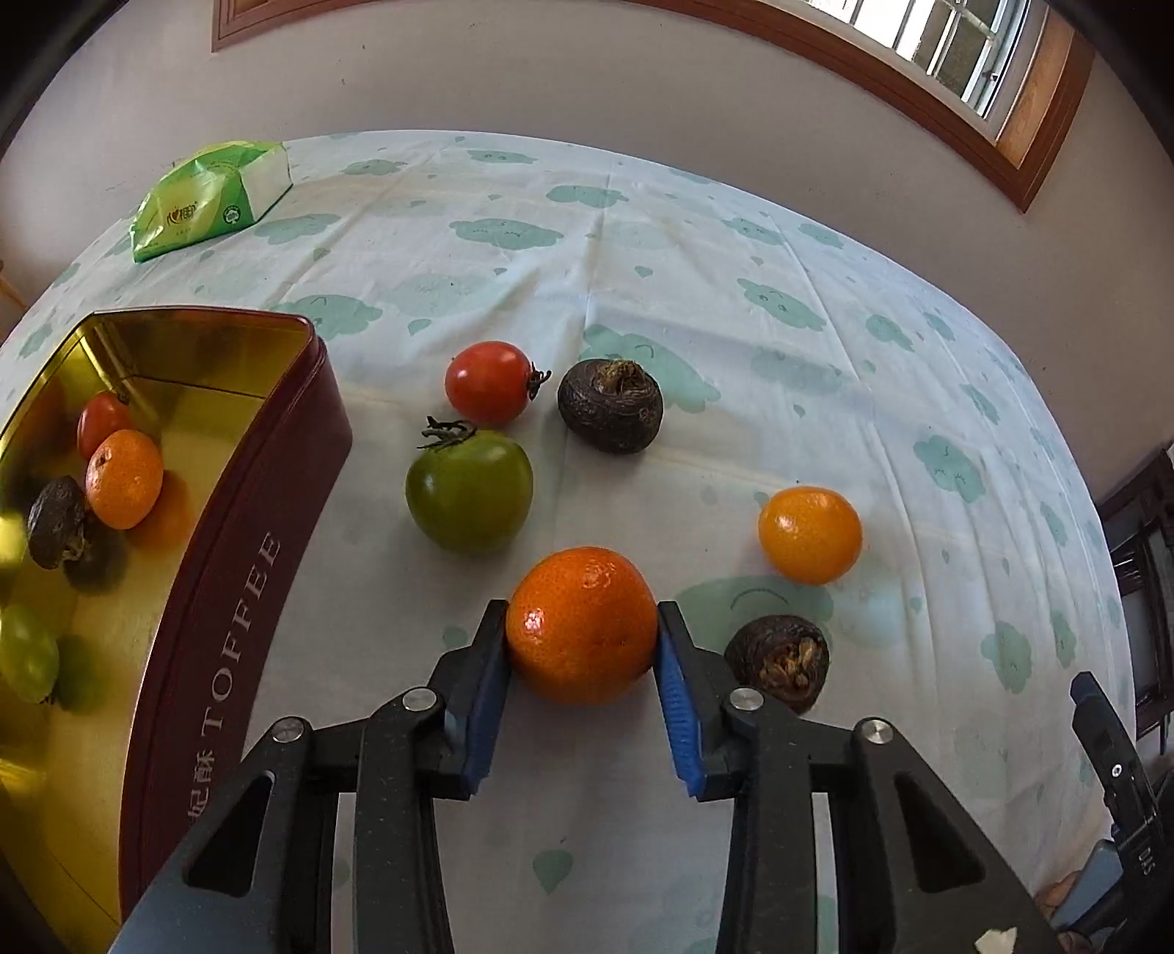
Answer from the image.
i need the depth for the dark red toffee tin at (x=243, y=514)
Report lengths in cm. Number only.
8.8
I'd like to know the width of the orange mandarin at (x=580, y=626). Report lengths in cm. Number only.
3.6
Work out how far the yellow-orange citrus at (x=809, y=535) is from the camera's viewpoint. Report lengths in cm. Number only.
13.4
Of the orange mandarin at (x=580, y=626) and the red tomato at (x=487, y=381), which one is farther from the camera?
red tomato
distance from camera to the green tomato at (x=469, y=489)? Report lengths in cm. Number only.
11.8
